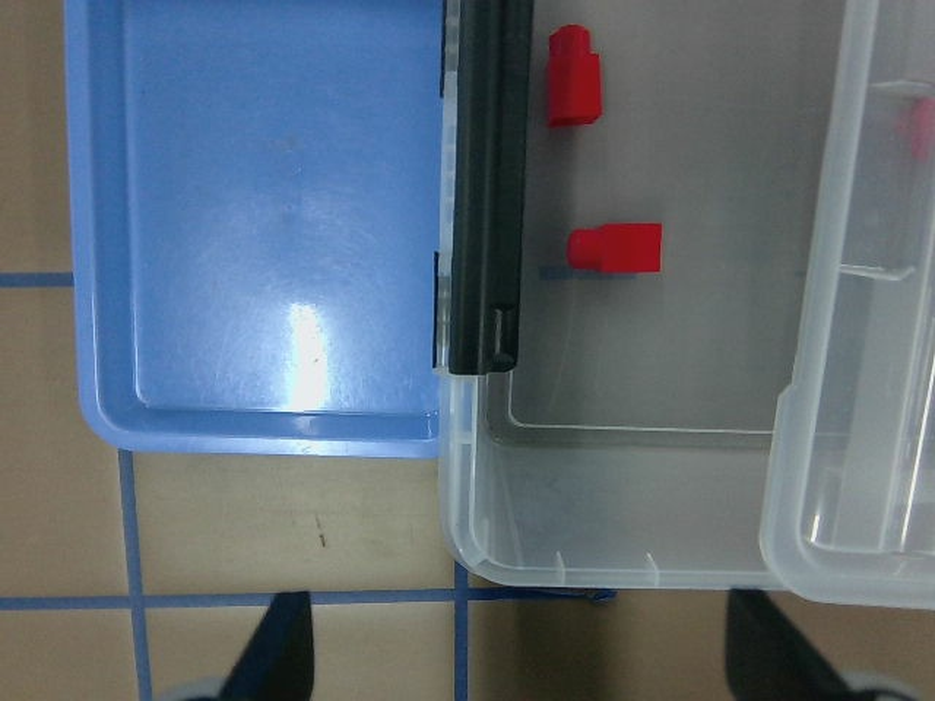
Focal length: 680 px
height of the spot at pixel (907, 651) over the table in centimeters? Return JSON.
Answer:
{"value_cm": 0.0}
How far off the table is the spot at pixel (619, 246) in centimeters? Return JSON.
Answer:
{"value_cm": 3.7}
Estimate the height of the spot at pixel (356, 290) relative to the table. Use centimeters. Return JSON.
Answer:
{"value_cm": 0.0}
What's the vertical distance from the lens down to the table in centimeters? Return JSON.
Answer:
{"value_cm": 47.0}
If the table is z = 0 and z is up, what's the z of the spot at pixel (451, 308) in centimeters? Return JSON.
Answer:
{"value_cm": 16.9}
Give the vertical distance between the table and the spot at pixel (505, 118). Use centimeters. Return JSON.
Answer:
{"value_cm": 16.5}
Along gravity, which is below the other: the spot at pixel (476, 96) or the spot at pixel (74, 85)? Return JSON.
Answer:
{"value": "spot at pixel (74, 85)"}
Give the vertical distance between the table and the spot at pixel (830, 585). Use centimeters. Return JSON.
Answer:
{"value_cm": 17.8}
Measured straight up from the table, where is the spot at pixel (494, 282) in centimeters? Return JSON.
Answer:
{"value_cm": 16.9}
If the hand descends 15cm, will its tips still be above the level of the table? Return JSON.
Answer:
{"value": true}
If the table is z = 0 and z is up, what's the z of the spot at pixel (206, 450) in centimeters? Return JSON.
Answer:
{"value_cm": 2.3}
